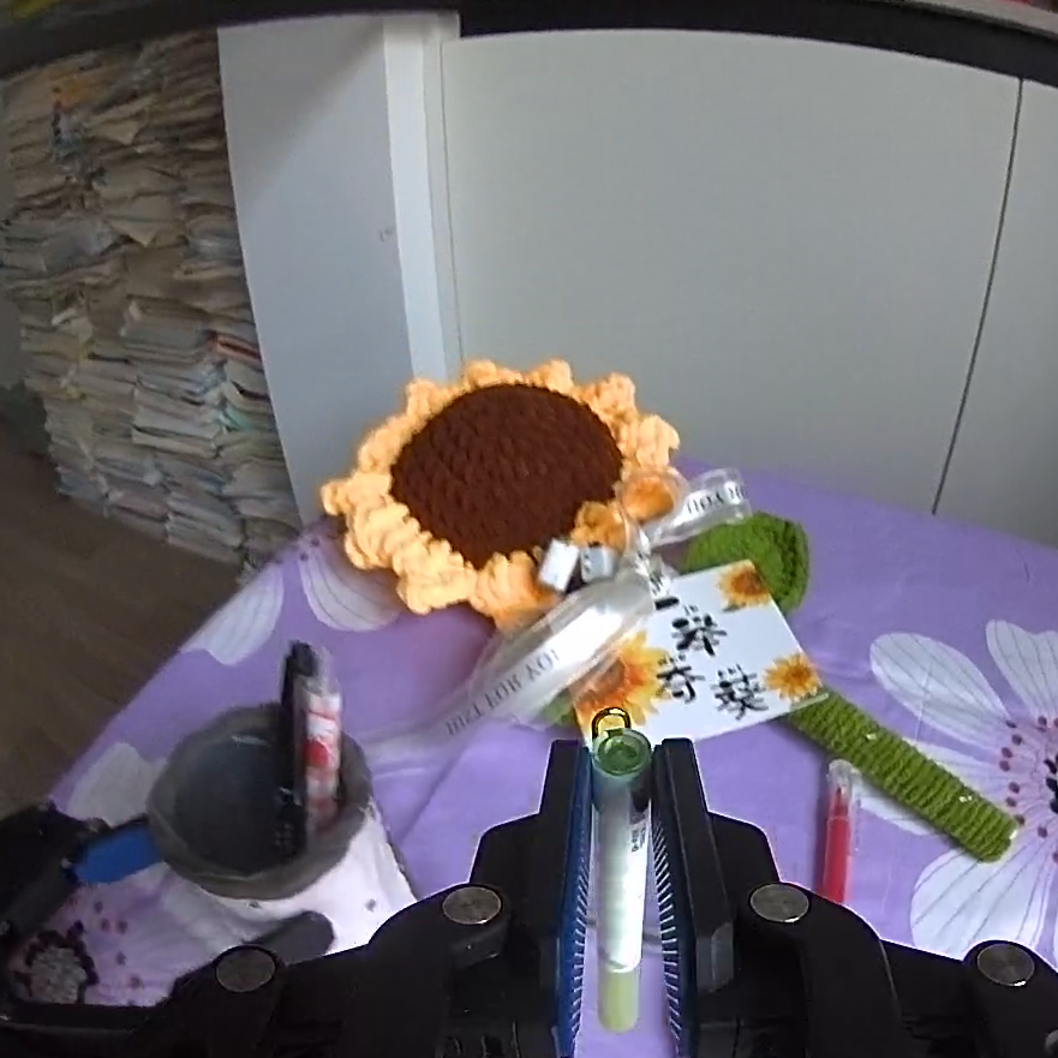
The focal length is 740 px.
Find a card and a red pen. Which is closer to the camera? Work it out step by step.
Card: at (719, 661), depth ≈ 33.2 cm
Red pen: at (840, 824), depth ≈ 28.9 cm
Depths: 28.9 < 33.2
Closer to the camera: red pen
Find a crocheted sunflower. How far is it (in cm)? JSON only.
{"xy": [492, 466], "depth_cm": 38.0}
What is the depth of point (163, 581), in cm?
119.0
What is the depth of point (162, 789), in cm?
19.0
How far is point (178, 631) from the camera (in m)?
1.095
